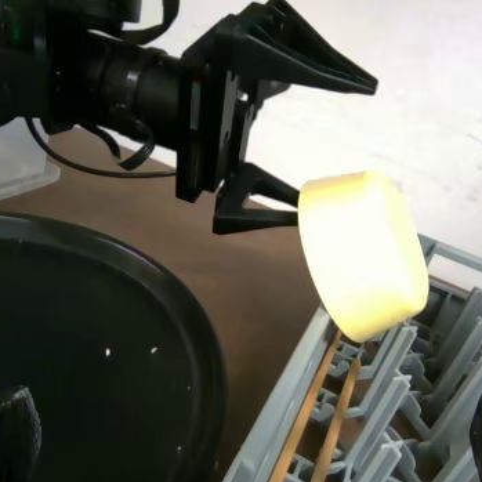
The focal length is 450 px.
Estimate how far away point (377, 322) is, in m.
0.240
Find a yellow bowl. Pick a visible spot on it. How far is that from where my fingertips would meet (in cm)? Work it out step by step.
Where the fingertips would meet: pixel (247, 411), depth ≈ 9.5 cm
Yellow bowl: pixel (365, 257), depth ≈ 23.1 cm
Forward = object depth - fingertip depth = 23.1 - 9.5 = 13.6 cm
Right of the fingertips ≈ 6.0 cm
Down from the fingertips ≈ -2.9 cm
Total distance = sqrt(forward^2 + right^2 + down^2) = sqrt(13.6^2 + 6.0^2 + (-2.9)^2) = 15.1 cm
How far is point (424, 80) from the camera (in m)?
0.533
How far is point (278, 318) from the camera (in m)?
0.433
